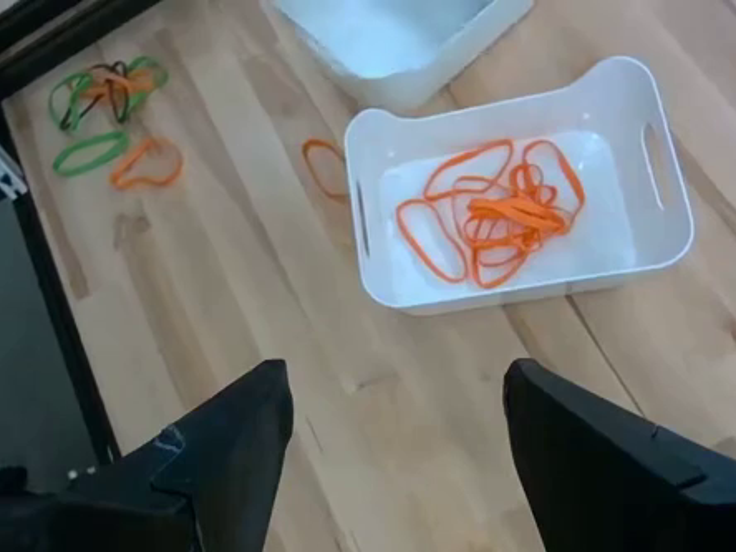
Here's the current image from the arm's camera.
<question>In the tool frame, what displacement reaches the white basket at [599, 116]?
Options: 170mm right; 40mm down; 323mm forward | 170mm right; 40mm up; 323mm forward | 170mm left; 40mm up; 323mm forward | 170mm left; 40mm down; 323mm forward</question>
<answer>170mm right; 40mm up; 323mm forward</answer>
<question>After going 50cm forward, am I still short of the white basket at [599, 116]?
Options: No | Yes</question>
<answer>No</answer>
